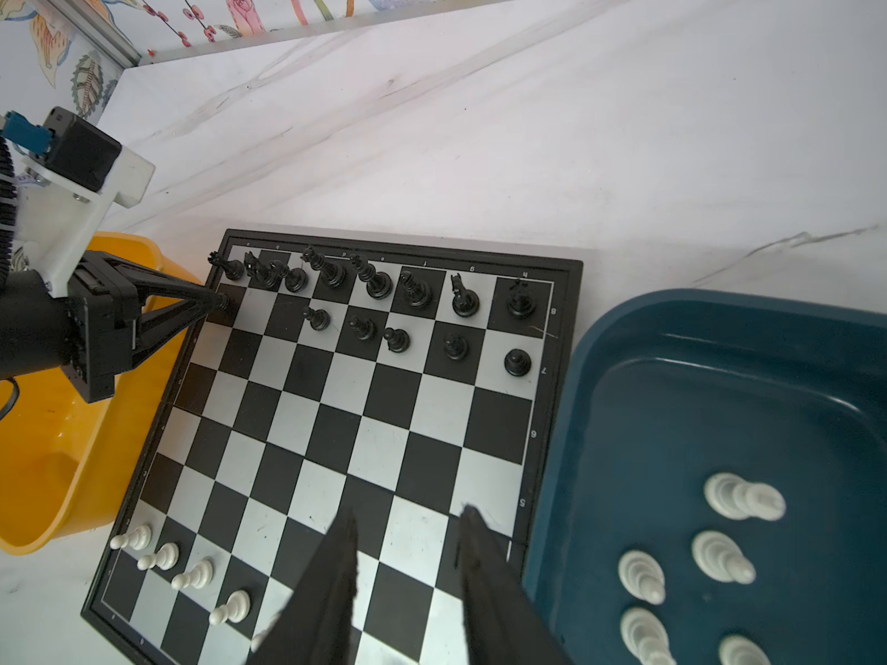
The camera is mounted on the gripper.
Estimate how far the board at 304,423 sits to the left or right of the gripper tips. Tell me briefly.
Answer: That's 6.9 cm left.
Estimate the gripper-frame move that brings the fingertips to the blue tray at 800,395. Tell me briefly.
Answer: You'd move 20.6 cm right, 3.3 cm down and 8.9 cm forward.
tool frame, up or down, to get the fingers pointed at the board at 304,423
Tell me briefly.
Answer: Shift down.
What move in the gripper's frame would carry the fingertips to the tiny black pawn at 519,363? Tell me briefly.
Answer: Move 7.2 cm right, 3.8 cm down and 12.5 cm forward.
